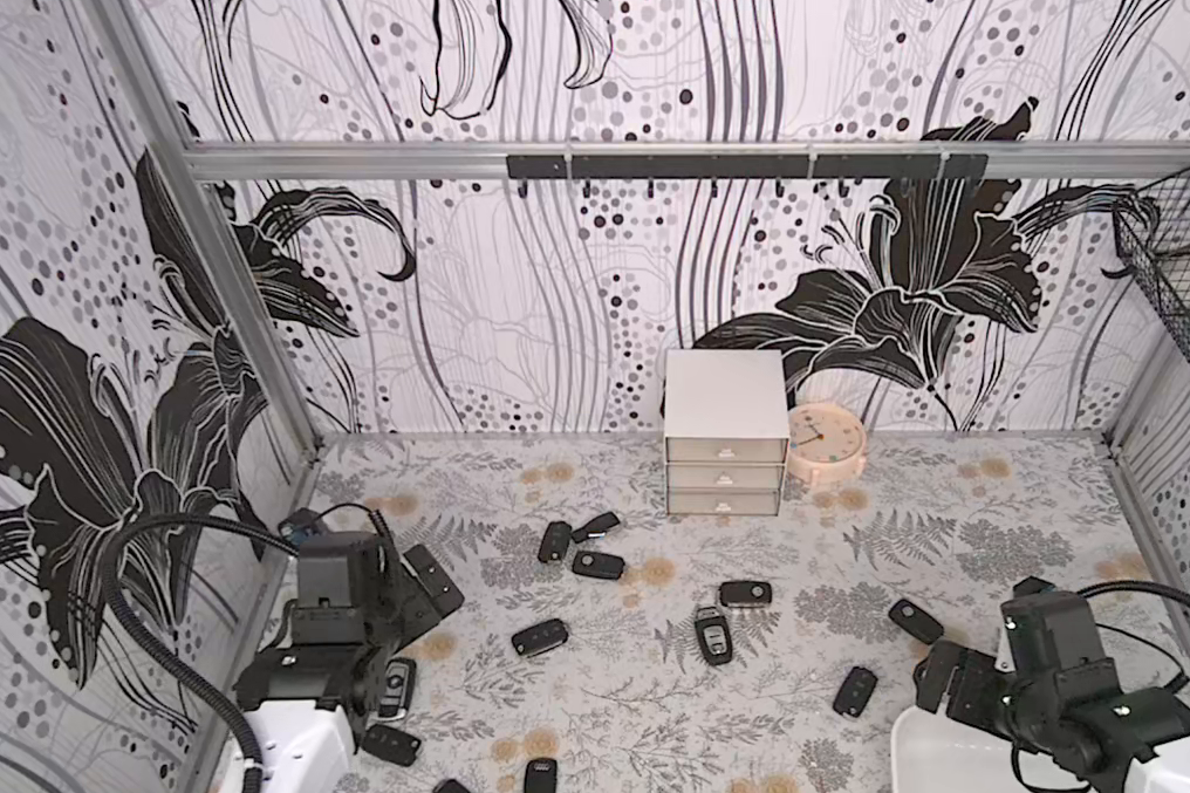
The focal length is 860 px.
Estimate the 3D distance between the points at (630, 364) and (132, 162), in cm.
60.2
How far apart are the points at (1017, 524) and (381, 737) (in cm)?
83.4
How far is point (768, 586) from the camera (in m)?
1.059
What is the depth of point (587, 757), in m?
0.928
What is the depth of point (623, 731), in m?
0.950
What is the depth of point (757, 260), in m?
1.066
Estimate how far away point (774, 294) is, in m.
1.100
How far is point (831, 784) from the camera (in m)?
0.908
